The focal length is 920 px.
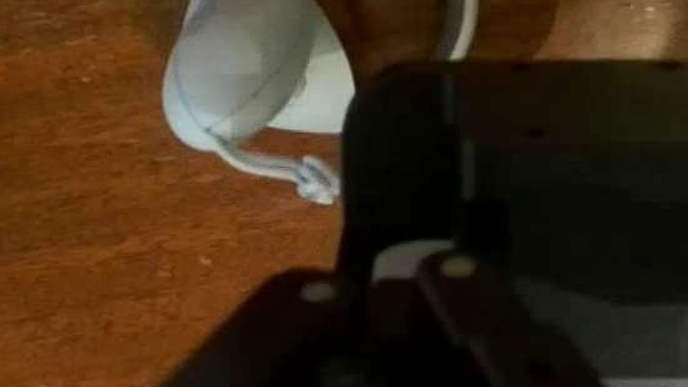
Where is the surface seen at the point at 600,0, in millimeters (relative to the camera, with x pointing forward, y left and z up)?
(324, -94, 70)

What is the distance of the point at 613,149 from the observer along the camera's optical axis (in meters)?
0.141

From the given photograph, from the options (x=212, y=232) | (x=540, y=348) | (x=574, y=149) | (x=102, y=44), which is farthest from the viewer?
(x=212, y=232)

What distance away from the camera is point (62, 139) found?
36.1 centimetres

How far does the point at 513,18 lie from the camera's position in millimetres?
329

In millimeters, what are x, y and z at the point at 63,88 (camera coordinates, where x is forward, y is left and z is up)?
(354, 104, 40)

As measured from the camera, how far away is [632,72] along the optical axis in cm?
16.3

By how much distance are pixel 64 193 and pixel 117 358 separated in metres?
0.073

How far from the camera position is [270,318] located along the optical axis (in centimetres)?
11.4

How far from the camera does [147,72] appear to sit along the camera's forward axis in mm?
349

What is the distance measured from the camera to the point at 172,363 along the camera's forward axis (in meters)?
0.391

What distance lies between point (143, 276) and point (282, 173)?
0.165 metres

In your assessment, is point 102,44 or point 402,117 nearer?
point 402,117

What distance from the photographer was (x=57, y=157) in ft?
1.194

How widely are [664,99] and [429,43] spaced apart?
186mm

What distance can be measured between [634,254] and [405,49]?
0.662ft

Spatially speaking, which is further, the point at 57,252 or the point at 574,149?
the point at 57,252

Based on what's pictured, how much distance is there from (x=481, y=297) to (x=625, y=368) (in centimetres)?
4.4

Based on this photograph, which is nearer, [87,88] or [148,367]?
[87,88]

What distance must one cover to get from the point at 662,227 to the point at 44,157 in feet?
0.907

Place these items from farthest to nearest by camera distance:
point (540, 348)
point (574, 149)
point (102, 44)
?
point (102, 44), point (574, 149), point (540, 348)

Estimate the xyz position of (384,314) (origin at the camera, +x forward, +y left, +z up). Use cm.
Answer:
(12.4, -0.6, -1.6)

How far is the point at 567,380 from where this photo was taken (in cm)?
9.4
